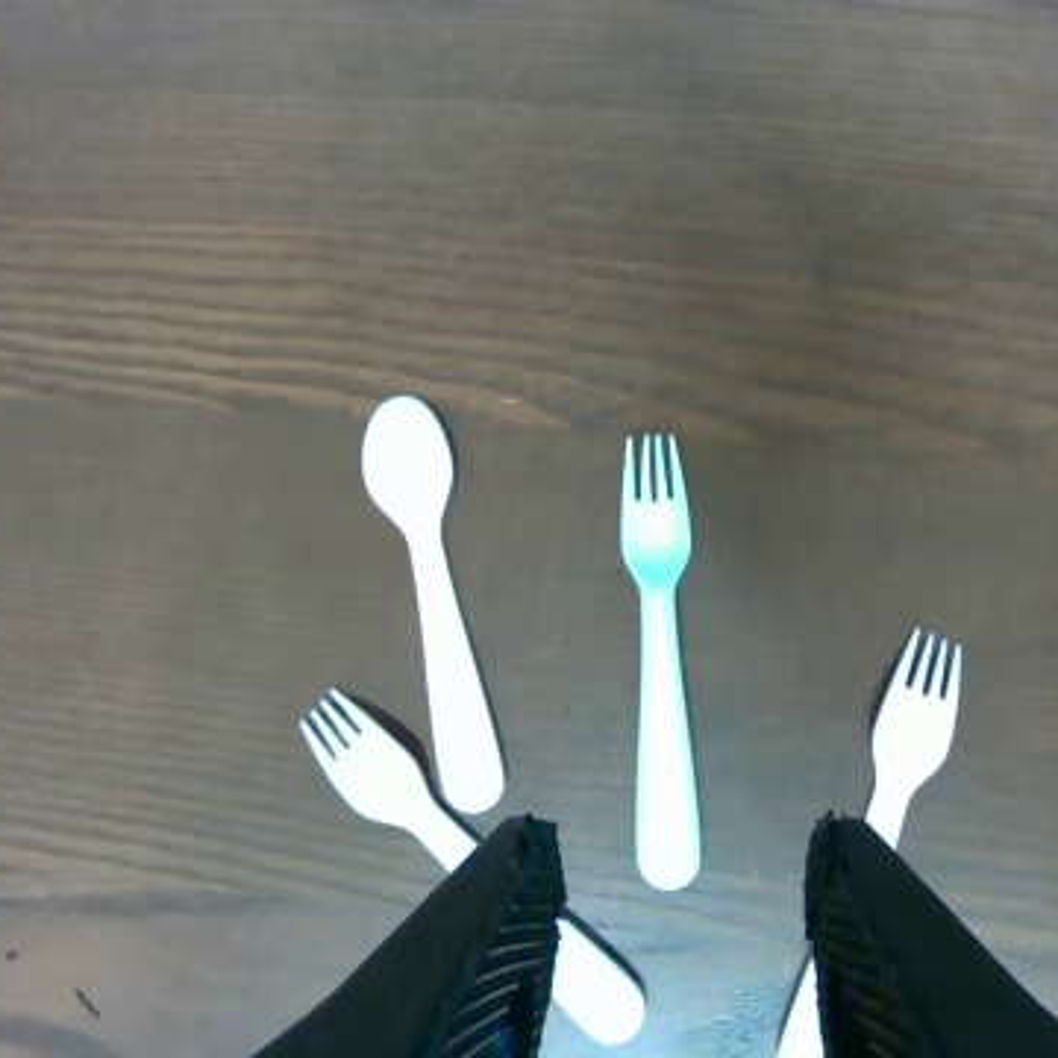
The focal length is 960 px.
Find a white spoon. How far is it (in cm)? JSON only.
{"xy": [407, 439], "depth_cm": 36.8}
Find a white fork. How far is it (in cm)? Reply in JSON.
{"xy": [374, 774], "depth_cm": 33.8}
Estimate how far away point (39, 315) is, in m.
0.39
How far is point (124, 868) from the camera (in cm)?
34.2
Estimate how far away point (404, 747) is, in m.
0.35
